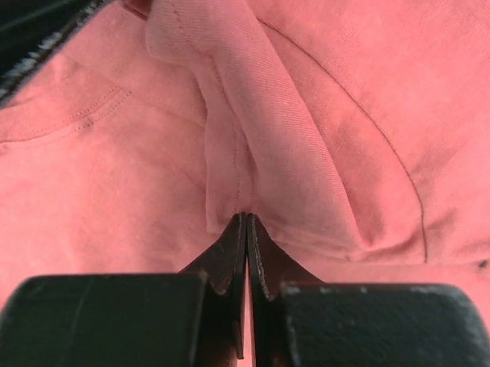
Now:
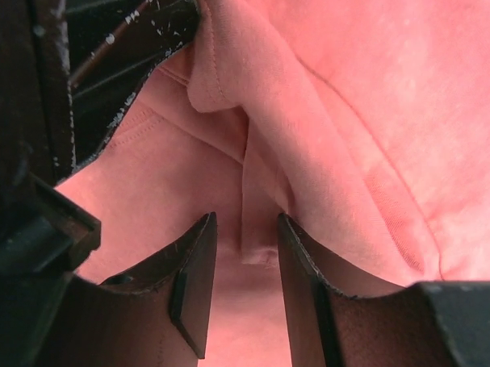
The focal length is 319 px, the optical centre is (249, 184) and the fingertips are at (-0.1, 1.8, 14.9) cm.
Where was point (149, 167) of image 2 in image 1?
[122, 140]
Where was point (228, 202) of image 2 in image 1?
[197, 170]
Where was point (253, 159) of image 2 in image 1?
[213, 124]
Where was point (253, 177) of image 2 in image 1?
[214, 143]
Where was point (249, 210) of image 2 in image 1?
[213, 178]
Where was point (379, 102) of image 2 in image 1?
[338, 45]
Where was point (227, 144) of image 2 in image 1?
[190, 110]
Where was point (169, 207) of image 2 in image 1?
[144, 178]
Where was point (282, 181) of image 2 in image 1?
[243, 148]
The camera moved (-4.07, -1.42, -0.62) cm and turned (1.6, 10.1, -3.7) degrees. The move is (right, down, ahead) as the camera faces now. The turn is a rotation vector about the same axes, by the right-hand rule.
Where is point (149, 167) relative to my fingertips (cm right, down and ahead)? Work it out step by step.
In image 1: (122, 140)
Lens distortion: small
Without the rotation = (122, 140) rotated by (-1.6, -10.1, 3.7) degrees = (55, 135)
Shift in x = 55 − 149 = -94 px
Pixels from centre = 55 − 249 = -194 px
Depth = (focal length × move right − pixels from centre × move ahead) / shift = (319 × (-4.07) − (-194) × (-0.62)) / (-94) = (-1298.33 − 120.28) / (-94) = -1418.61 / (-94) = 15.1 cm
Right of the camera = (x − centre x) × depth / focal length = (149 − 249) × 15.1 / 319 = -4.7 cm
Down from the camera = (y − centre y) × depth / focal length = (167 − 184) × 15.1 / 319 = -0.8 cm
From the fingertips = (right, down, depth) − fingertips = (-4.7, -0.8, 15.1) − (-0.1, 1.8, 14.9) = (-4.6, -2.6, 0.2) cm
Between the fingers? no
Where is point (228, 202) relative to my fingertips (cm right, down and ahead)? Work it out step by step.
In image 1: (197, 170)
Lens distortion: small
Without the rotation = (197, 170) rotated by (-1.6, -10.1, 3.7) degrees = (138, 173)
Shift in x = 138 − 228 = -90 px
Pixels from centre = 138 − 249 = -111 px
Depth = (focal length × move right − pixels from centre × move ahead) / shift = (319 × (-4.07) − (-111) × (-0.62)) / (-90) = (-1298.33 − 68.82) / (-90) = -1367.15 / (-90) = 15.2 cm
Right of the camera = (x − centre x) × depth / focal length = (228 − 249) × 15.2 / 319 = -1.0 cm
Down from the camera = (y − centre y) × depth / focal length = (202 − 184) × 15.2 / 319 = 0.9 cm
From the fingertips = (right, down, depth) − fingertips = (-1.0, 0.9, 15.2) − (-0.1, 1.8, 14.9) = (-0.9, -0.9, 0.3) cm
Between the fingers? maybe
